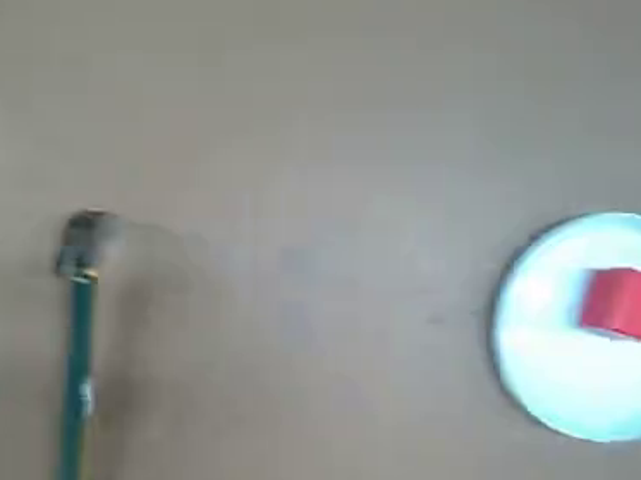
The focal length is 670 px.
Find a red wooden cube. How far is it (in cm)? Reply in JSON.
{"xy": [633, 300], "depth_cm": 50.0}
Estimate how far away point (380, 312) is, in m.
0.549
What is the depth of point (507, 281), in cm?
53.2
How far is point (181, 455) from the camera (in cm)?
56.2
